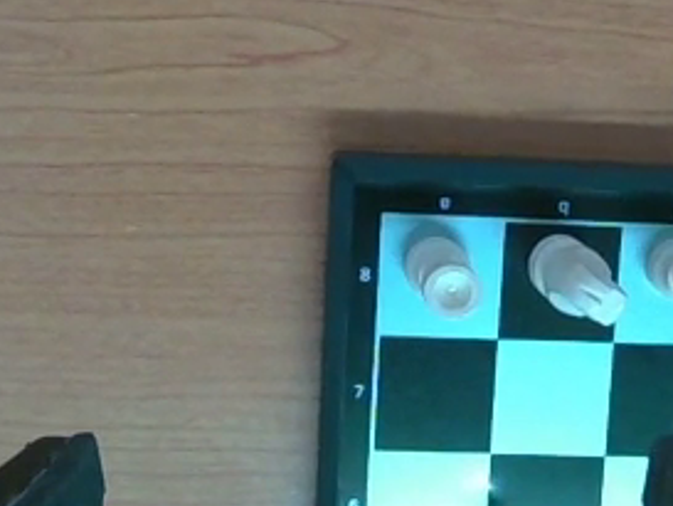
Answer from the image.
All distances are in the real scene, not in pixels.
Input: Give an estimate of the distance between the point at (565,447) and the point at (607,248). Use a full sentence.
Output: Measured in 3D, the distance from the point at (565,447) to the point at (607,248) is 5.6 cm.
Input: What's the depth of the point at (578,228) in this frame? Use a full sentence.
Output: The z-distance from the camera to the point at (578,228) is 25.4 cm.
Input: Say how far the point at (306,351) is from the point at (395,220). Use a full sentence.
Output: The vector from the point at (306,351) to the point at (395,220) has a length of 4.9 cm.
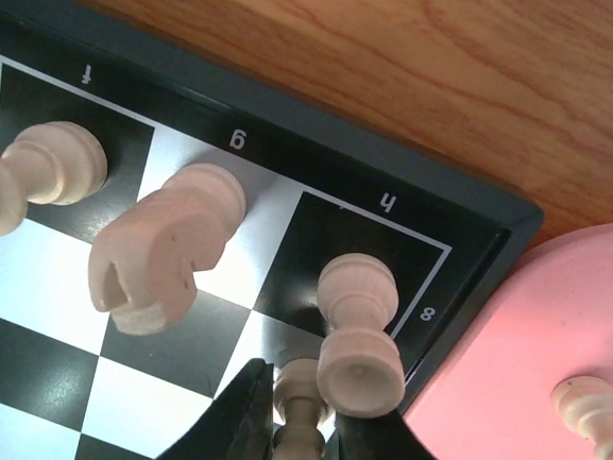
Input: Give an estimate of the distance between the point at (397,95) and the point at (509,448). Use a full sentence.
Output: Measured in 3D, the distance from the point at (397,95) to the point at (509,448) is 10.8 cm.
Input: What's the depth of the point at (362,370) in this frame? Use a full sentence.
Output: The z-distance from the camera to the point at (362,370) is 6.2 cm.
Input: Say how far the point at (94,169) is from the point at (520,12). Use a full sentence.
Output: The vector from the point at (94,169) to the point at (520,12) has a length of 9.0 cm.
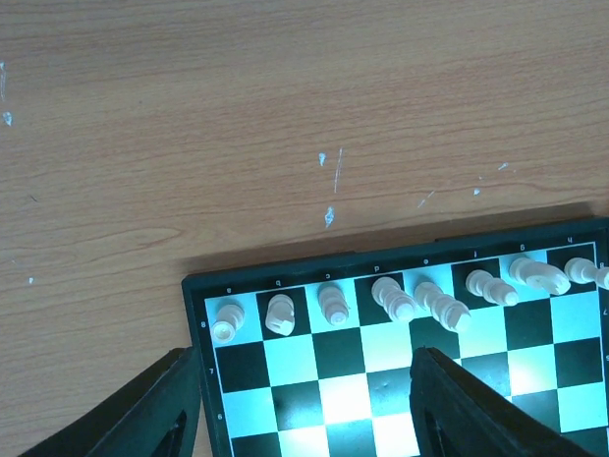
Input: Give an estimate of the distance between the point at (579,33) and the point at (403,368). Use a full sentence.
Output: Measured in 3D, the distance from the point at (579,33) to the point at (403,368) is 24.7 cm.
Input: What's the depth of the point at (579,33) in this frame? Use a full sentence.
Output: The z-distance from the camera to the point at (579,33) is 25.1 cm.
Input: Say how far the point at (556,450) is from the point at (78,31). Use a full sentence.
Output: The vector from the point at (556,450) to the point at (78,31) has a length of 30.7 cm.
